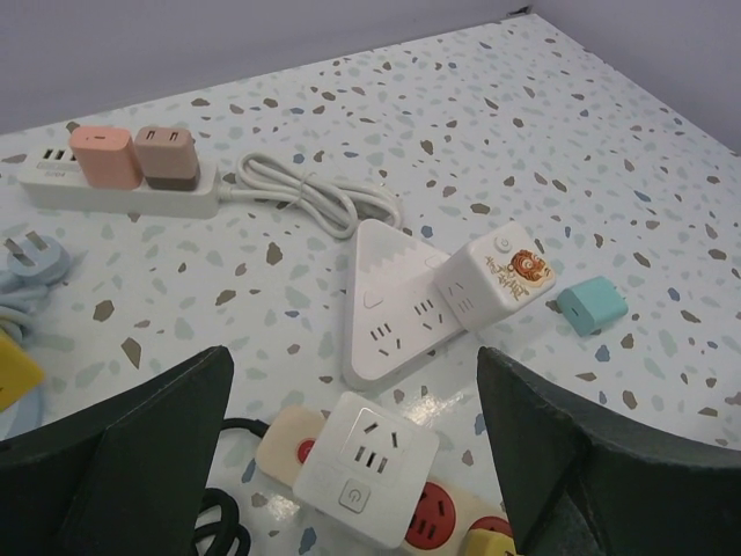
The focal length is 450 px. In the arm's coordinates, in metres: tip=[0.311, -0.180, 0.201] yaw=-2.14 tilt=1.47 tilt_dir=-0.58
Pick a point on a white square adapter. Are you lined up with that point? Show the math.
White square adapter: pixel (364, 474)
Going straight down, the gripper lands at: (333, 464)
Error right in the picture ≈ 0.018 m
Error up in the picture ≈ -0.003 m
Picture right, in the arm's axes = (cos(yaw), sin(yaw)) = (cos(-2.14), sin(-2.14)) = (-0.539, -0.842)
Picture up, in the arm's axes = (-sin(yaw), cos(yaw)) = (0.842, -0.539)
Move = error right × picture right + error up × picture up = 0.018 × (-0.539, -0.842) + (-0.003) × (0.842, -0.539) = (-0.012, -0.014) m
Goal = tip + move = (0.311, -0.180) + (-0.012, -0.014) = (0.299, -0.194) m
Length of the move = √((-0.012)² + (-0.014)²) = 0.018 m
Lined up (within 0.02 m)? 0.018 < 0.02, so yes
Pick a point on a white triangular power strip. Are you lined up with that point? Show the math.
White triangular power strip: pixel (400, 317)
Going straight down, the gripper lands at: (333, 464)
Error right in the picture ≈ 0.046 m
Error up in the picture ≈ 0.112 m
Picture right, in the arm's axes = (cos(yaw), sin(yaw)) = (cos(-2.14), sin(-2.14)) = (-0.539, -0.842)
Picture up, in the arm's axes = (-sin(yaw), cos(yaw)) = (0.842, -0.539)
Move = error right × picture right + error up × picture up = 0.046 × (-0.539, -0.842) + 0.112 × (0.842, -0.539) = (0.070, -0.099) m
Goal = tip + move = (0.311, -0.180) + (0.070, -0.099) = (0.381, -0.279) m
Length of the move = √(0.070² + (-0.099)²) = 0.121 m
Lined up (within 0.02 m)? 0.121 ≥ 0.02, so no
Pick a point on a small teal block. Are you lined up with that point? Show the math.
Small teal block: pixel (591, 304)
Going straight down, the gripper lands at: (333, 464)
Error right in the picture ≈ 0.216 m
Error up in the picture ≈ 0.143 m
Picture right, in the arm's axes = (cos(yaw), sin(yaw)) = (cos(-2.14), sin(-2.14)) = (-0.539, -0.842)
Picture up, in the arm's axes = (-sin(yaw), cos(yaw)) = (0.842, -0.539)
Move = error right × picture right + error up × picture up = 0.216 × (-0.539, -0.842) + 0.143 × (0.842, -0.539) = (0.004, -0.259) m
Goal = tip + move = (0.311, -0.180) + (0.004, -0.259) = (0.315, -0.439) m
Length of the move = √(0.004² + (-0.259)²) = 0.259 m
Lined up (within 0.02 m)? 0.259 ≥ 0.02, so no
